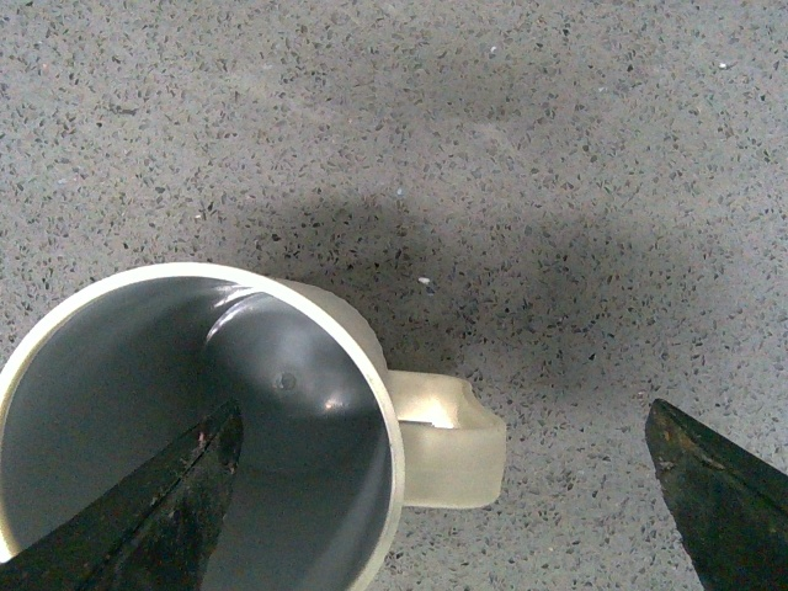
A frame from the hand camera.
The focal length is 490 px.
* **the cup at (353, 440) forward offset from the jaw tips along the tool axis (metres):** 0.059
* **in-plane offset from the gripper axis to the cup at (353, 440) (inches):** 0.9 to the left, 2.7 down
